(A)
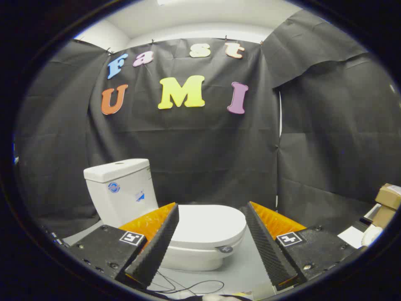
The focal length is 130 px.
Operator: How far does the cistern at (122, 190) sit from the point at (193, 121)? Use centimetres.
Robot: roughly 79.9 cm
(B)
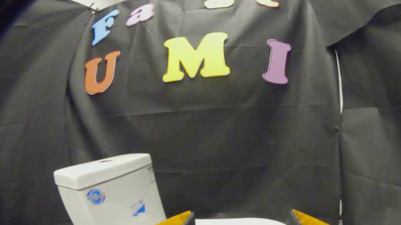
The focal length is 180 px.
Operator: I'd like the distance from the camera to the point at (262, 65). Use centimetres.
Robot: roughly 98.9 cm
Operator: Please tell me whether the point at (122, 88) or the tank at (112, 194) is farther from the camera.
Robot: the point at (122, 88)
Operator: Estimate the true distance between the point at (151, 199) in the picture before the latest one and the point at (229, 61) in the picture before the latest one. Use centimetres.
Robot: roughly 136.2 cm
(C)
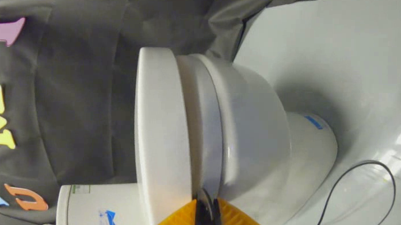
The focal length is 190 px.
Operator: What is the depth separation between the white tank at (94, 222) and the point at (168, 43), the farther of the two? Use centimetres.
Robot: roughly 48.8 cm
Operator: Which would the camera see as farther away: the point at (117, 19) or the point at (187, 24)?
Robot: the point at (187, 24)
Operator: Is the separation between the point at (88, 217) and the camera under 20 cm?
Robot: no
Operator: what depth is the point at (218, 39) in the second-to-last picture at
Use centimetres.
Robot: roughly 102.5 cm
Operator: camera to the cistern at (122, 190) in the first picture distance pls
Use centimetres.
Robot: roughly 42.8 cm
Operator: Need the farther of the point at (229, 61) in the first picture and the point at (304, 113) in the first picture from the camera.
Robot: the point at (229, 61) in the first picture
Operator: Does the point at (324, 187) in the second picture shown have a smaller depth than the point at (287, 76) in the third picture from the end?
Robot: no
